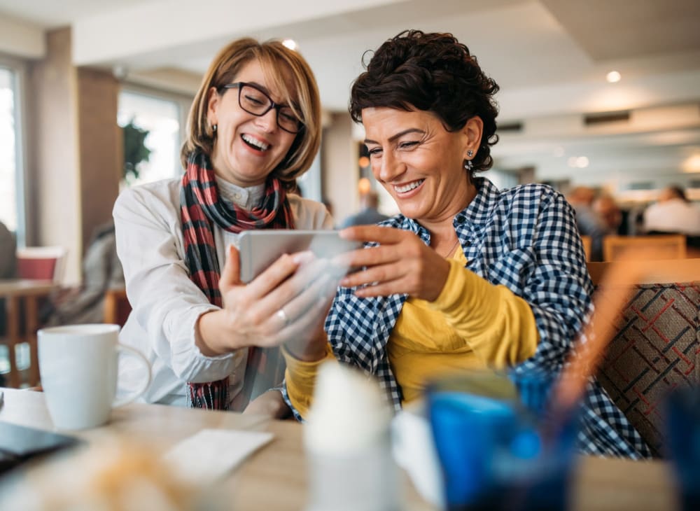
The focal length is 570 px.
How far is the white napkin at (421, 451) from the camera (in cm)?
52.1
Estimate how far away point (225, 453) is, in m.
0.662
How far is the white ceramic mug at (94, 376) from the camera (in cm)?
75.0
